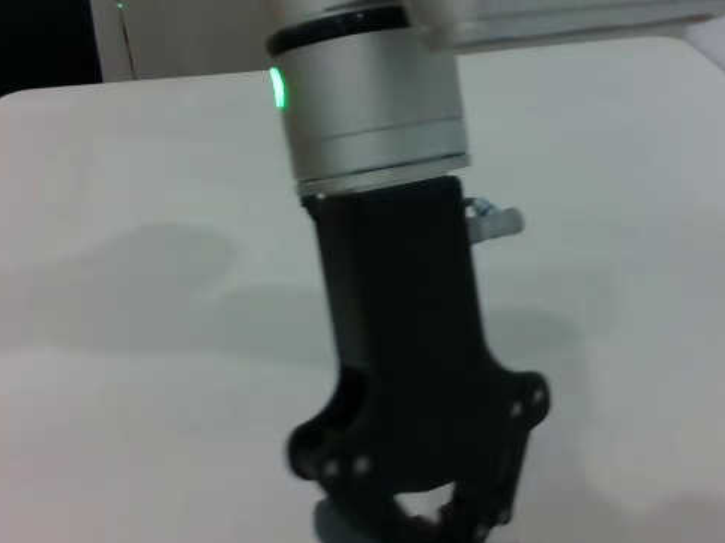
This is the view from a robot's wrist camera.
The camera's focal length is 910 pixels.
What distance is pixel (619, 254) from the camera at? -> approximately 21.5 inches
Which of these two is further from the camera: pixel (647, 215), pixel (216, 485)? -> pixel (647, 215)
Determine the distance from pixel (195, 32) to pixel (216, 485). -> approximately 60.0 inches
